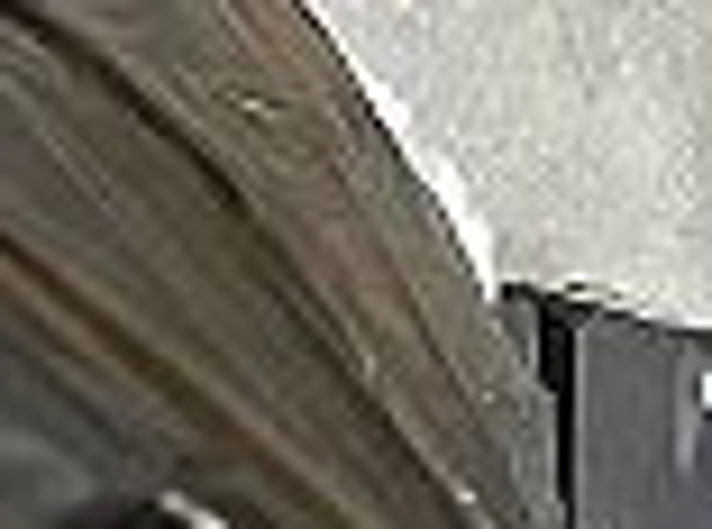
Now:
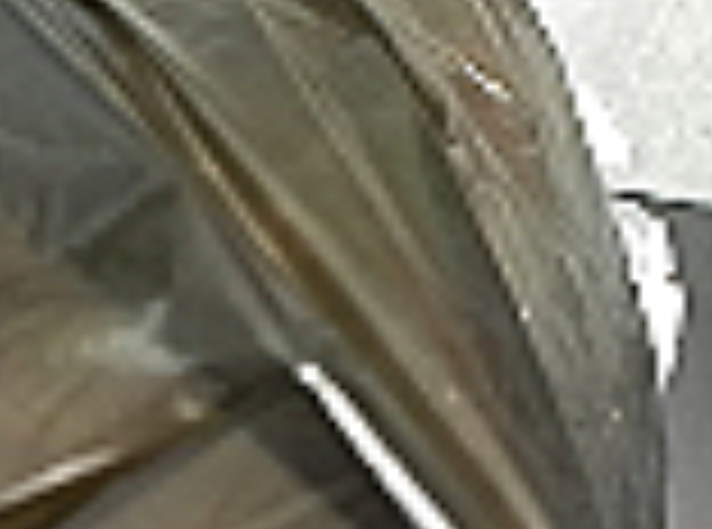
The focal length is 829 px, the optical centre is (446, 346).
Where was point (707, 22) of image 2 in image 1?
[516, 79]
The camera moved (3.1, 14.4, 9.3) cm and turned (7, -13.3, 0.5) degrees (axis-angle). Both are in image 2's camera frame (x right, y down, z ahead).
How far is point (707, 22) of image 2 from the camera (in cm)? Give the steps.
Match in image 1: (516, 79)
Lens distortion: small
Corrected for the turn = (516, 79) rotated by (-7, 13.3, -0.5) degrees = (710, 176)
Shift in y = 176 − 22 = 154 px
Pixels from centre = 176 − 346 = -170 px
Depth = (focal length × move down − pixels from centre × move ahead) / shift = (829 × 14.4 − (-170) × 9.3) / 154 = (11937.6 − (-1581)) / 154 = 13518.6 / 154 = 87.8 cm
